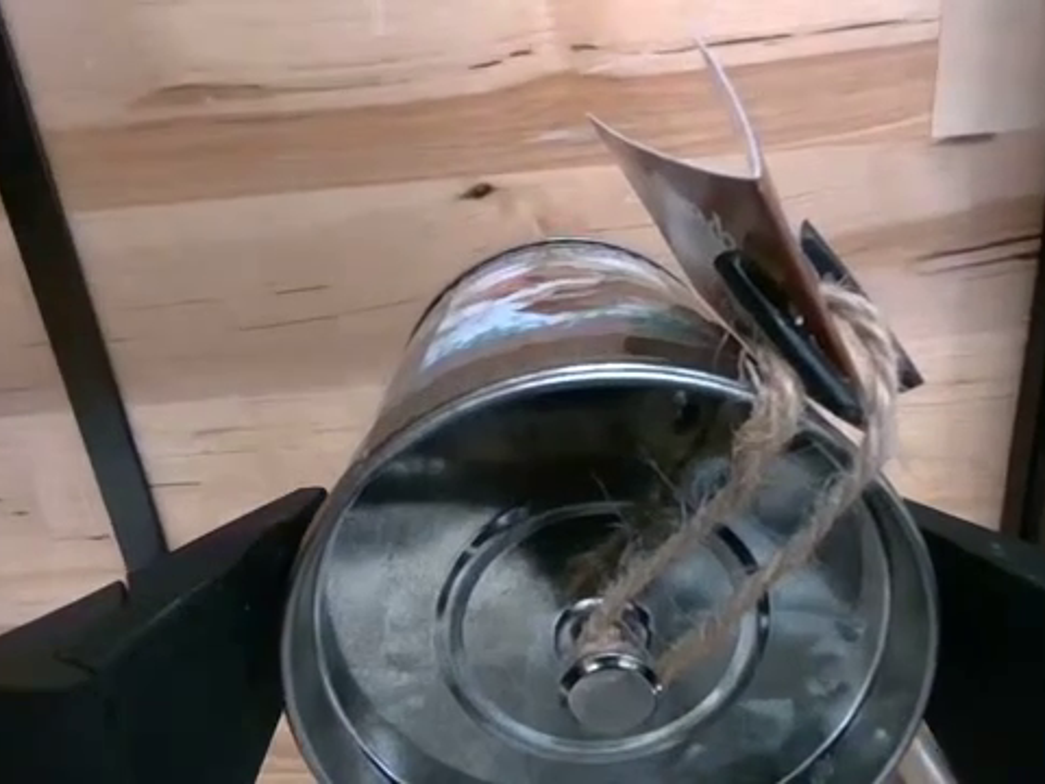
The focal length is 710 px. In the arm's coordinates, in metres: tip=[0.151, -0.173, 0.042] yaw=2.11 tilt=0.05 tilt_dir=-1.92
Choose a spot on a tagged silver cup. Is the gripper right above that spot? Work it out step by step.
Tagged silver cup: at (610, 543)
Going straight down, the gripper lands at: (604, 516)
Offset right in the image ≈ -0.002 m
Offset up in the image ≈ 0.009 m, after correcting for the viewing angle (in raw pixels, the point is below the landing spot)
Image right, in the arm's axes = (cos(yaw), sin(yaw)) = (cos(2.11), sin(2.11)) = (-0.513, 0.858)
Image up, in the arm's axes = (-sin(yaw), cos(yaw)) = (-0.858, -0.513)
Move = offset right × image right + offset up × image up = -0.002 × (-0.513, 0.858) + 0.009 × (-0.858, -0.513) = (-0.007, -0.006) m
Goal = tip + move = (0.151, -0.173) + (-0.007, -0.006) = (0.144, -0.179) m
Distance to move = √((-0.007)² + (-0.006)²) = 0.009 m
Lined up (within 0.02 m)? 0.009 < 0.02, so yes
